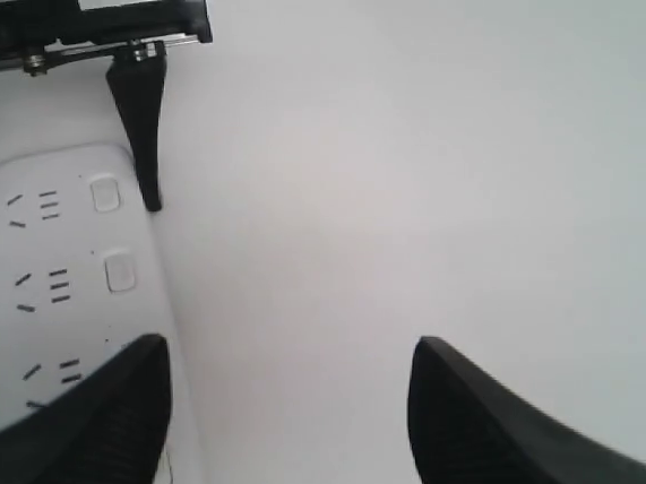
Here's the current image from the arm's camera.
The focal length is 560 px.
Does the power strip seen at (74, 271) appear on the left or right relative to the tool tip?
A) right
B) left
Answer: B)
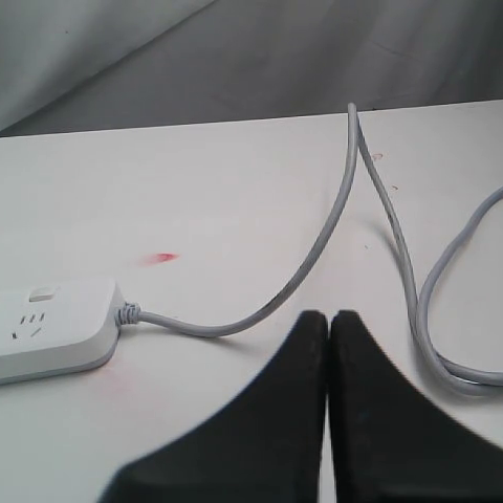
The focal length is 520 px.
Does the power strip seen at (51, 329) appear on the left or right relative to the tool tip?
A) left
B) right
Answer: A)
